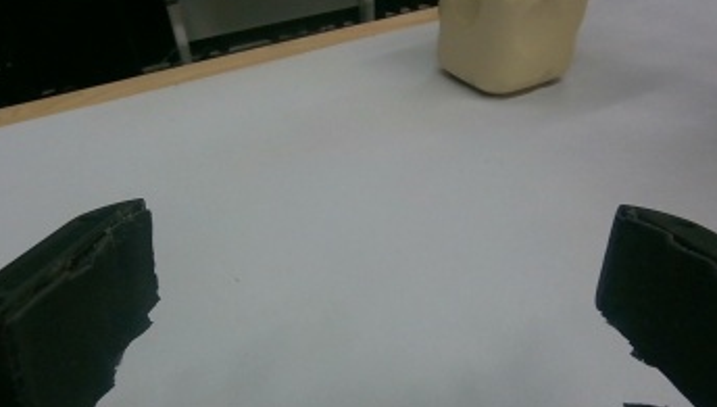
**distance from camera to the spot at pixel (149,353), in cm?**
17.9 cm

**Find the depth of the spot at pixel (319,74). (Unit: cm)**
39.3 cm

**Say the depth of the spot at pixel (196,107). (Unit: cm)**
35.2 cm

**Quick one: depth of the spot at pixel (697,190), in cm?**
25.1 cm

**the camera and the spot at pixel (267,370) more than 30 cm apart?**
Nope

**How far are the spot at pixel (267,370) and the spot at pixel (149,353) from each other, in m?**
0.051 m

